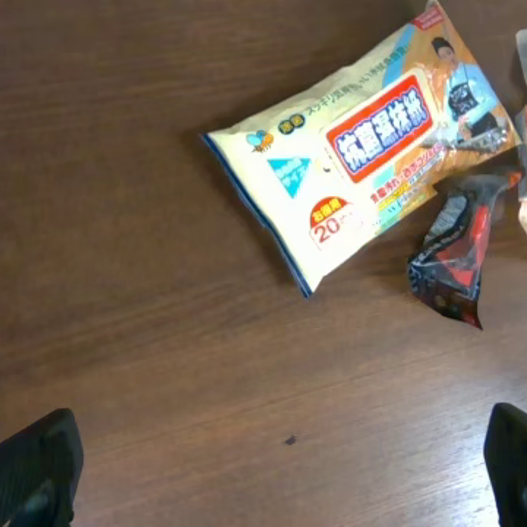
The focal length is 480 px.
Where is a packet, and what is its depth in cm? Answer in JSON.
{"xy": [335, 160], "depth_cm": 33.7}
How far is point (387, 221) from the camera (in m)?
0.36
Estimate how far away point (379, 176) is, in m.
0.35
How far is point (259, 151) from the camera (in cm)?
33.3
